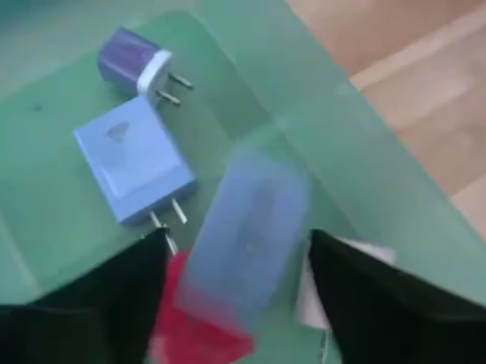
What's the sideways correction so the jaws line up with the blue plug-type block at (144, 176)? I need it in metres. left: 0.042 m
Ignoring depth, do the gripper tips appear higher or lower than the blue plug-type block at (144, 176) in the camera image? lower
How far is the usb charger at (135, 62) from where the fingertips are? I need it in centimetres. approx. 12.1 cm
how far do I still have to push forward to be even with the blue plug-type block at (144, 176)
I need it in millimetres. approx. 60 mm
